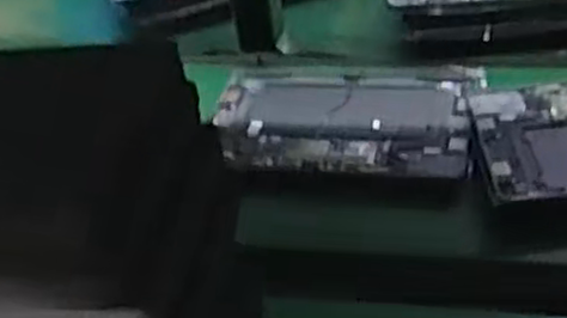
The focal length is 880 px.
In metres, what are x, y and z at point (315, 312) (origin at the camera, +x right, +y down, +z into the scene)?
(0.031, 0.152, 0.866)

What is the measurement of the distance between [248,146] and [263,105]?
68 mm

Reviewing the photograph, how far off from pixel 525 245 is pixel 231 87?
1.135ft

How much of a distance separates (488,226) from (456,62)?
21.3 centimetres

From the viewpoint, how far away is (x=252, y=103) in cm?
87.6

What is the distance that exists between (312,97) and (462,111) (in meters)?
0.15

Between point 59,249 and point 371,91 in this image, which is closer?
point 59,249

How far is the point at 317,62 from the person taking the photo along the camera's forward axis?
0.93 metres

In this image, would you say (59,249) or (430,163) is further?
(430,163)

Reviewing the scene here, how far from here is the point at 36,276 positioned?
1.737 feet

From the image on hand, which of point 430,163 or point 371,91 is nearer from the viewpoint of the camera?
point 430,163

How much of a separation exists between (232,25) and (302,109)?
16.2 cm

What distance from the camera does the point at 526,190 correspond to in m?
0.69

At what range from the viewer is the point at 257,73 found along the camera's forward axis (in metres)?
0.92

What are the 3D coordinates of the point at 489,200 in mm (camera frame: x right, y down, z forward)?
(165, 33, 693)

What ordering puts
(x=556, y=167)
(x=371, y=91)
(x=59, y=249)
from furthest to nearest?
(x=371, y=91), (x=556, y=167), (x=59, y=249)

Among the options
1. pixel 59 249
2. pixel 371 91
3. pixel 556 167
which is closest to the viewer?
pixel 59 249

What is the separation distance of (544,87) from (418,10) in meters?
0.16

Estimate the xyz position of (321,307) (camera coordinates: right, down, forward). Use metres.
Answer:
(0.037, 0.147, 0.865)

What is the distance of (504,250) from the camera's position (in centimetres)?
72.5

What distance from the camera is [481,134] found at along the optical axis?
757 mm

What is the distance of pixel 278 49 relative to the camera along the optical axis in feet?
3.11

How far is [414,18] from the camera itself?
903 mm
